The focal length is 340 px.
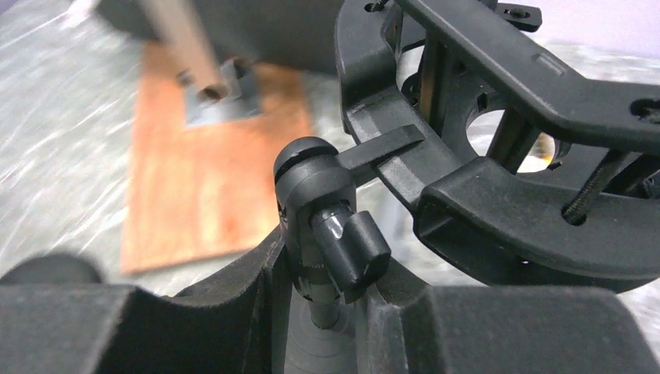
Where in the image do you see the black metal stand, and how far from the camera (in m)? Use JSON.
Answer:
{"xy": [316, 194], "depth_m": 0.086}

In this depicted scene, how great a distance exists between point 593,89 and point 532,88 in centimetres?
1.2

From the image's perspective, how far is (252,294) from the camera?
74mm

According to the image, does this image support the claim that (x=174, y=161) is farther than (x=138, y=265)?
Yes

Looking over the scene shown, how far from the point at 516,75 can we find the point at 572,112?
0.01 m

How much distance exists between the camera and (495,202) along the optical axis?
7.6 centimetres

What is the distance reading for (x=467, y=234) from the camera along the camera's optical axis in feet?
0.28

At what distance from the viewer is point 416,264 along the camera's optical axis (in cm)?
35.8

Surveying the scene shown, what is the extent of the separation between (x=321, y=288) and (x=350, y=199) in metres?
0.05

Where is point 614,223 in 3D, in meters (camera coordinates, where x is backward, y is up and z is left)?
(-0.073, -0.008, -0.061)

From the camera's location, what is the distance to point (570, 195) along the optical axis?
77mm

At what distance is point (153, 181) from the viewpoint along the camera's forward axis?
15.39 inches

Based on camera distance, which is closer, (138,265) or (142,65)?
(138,265)

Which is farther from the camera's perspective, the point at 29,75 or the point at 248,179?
the point at 29,75

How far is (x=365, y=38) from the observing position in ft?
0.32

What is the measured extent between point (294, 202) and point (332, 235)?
13 millimetres

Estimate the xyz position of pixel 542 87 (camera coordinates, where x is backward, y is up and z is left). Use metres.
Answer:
(-0.066, 0.019, -0.041)

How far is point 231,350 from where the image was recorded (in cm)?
6.1
